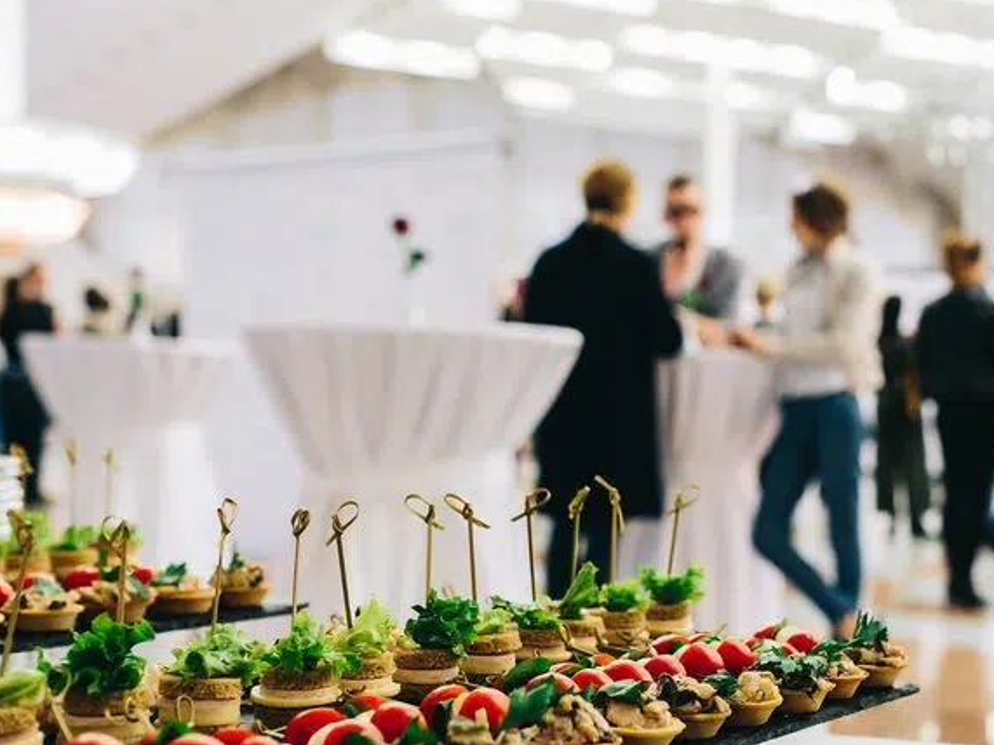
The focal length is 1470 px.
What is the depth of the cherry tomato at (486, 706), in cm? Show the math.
Edge pixels: (460, 696), (505, 718)
Physical size ≈ 6.2 cm
Size in pixels = √((505 − 460)² + (718 − 696)²) = 50 px
Depth = focal length × physical size / size in pixels = 1470 × 6.2 / 50 = 182.3 cm
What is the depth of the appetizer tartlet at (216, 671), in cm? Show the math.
Edge pixels: (215, 626), (214, 731)
Physical size ≈ 14.5 cm
Size in pixels = √((215 − 214)² + (731 − 626)²) = 105 px
Depth = focal length × physical size / size in pixels = 1470 × 14.5 / 105 = 203.0 cm
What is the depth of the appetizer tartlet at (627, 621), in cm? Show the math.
Edge pixels: (624, 580), (624, 653)
Physical size ≈ 12.5 cm
Size in pixels = 653 − 580 = 73 px
Depth = focal length × physical size / size in pixels = 1470 × 12.5 / 73 = 251.7 cm
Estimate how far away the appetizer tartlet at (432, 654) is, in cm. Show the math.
Edge pixels: (455, 595), (413, 701)
Physical size ≈ 17.4 cm
Size in pixels = √((455 − 413)² + (701 − 595)²) = 114 px
Depth = focal length × physical size / size in pixels = 1470 × 17.4 / 114 = 224.4 cm
